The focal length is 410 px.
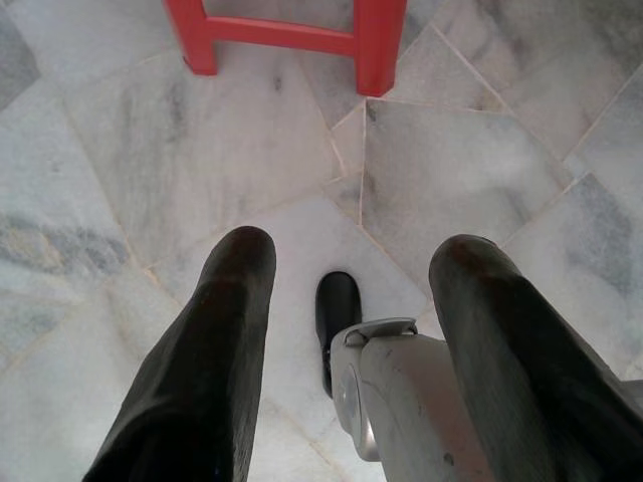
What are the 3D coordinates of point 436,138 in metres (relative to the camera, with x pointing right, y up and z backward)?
(0.187, 0.173, -0.681)

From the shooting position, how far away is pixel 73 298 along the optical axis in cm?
66.3

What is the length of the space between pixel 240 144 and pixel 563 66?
22.01 inches

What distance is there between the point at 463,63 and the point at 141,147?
0.555 metres

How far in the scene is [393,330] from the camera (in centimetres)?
34.0

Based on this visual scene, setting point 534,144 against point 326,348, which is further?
point 534,144

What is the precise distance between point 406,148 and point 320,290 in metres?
0.273

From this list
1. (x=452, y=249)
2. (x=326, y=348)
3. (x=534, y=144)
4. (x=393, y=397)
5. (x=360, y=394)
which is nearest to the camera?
(x=452, y=249)

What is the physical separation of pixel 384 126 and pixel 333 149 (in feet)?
0.307

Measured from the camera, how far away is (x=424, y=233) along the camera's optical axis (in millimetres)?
672

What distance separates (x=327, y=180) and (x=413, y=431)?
52.5 cm

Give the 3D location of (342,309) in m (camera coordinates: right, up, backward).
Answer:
(0.027, -0.103, -0.629)

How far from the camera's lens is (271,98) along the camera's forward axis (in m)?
0.680

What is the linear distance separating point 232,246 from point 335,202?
1.910ft

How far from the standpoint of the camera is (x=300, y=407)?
2.140 ft

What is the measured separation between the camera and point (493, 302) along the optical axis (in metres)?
0.075

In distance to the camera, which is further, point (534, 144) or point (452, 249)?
point (534, 144)

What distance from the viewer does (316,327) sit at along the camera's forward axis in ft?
2.127

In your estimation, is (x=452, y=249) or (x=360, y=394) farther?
(x=360, y=394)

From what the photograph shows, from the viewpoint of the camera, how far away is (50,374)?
25.89 inches

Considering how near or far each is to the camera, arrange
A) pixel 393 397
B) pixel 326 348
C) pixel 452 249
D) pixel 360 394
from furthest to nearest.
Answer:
1. pixel 326 348
2. pixel 360 394
3. pixel 393 397
4. pixel 452 249

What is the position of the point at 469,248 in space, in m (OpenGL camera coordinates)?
(0.034, -0.001, -0.095)

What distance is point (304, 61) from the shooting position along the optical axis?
68.4 centimetres
